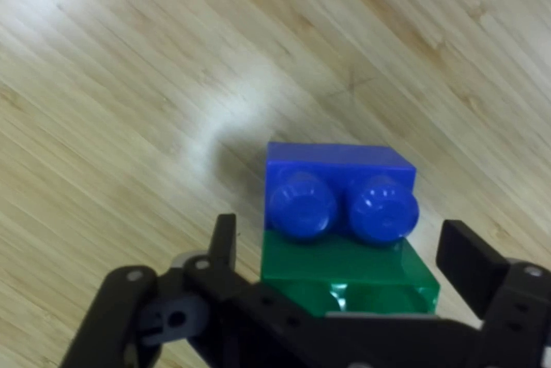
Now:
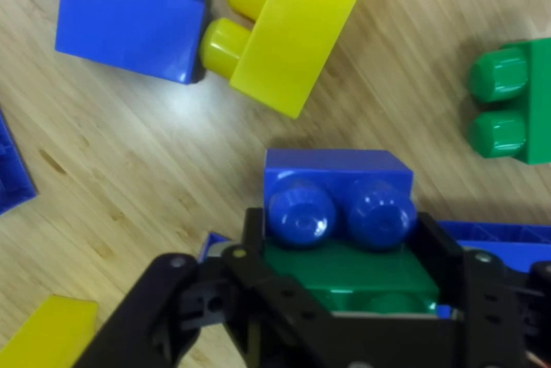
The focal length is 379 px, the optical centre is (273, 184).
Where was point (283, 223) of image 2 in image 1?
moved
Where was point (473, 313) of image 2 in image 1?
on the gripper
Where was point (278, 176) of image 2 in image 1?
moved
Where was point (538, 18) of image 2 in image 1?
out of view
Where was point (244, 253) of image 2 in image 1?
on the gripper
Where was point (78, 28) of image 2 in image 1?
out of view
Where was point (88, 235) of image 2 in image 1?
out of view
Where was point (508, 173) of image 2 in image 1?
out of view
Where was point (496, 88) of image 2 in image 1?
out of view
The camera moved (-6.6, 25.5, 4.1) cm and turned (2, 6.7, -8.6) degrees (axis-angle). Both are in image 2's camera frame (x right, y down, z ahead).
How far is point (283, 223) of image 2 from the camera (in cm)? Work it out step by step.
Same point in image 1: it moved, so can't triangulate
Depth by eye ≈ 13.8 cm
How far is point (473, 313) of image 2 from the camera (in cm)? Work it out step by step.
Same point in image 1: it moves with the camera, so can't triangulate
Depth by eye ≈ 8.9 cm
